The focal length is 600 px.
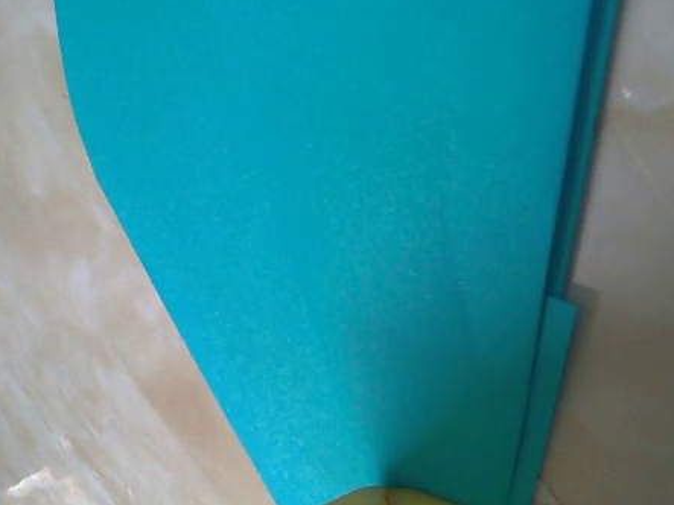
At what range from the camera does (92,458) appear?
0.563 ft

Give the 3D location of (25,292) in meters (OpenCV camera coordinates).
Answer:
(-0.084, 0.011, 0.167)

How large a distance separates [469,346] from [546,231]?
0.017 m

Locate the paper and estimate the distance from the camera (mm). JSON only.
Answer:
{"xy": [355, 196], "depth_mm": 75}

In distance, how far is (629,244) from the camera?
57 millimetres

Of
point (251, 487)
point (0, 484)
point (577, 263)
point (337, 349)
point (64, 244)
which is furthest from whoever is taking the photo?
point (0, 484)

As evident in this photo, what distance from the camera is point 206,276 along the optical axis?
103 mm

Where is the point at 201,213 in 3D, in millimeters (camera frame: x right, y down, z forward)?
(-21, -6, 98)

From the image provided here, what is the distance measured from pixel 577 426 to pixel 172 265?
0.244ft

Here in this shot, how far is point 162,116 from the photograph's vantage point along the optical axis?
0.098 metres

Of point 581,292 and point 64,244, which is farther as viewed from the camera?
point 64,244

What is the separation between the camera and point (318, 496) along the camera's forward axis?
0.098m

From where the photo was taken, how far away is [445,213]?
0.067m

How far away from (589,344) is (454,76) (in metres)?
0.032

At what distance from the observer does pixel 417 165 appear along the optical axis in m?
0.067

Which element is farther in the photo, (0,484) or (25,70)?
(0,484)

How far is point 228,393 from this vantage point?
11.0cm
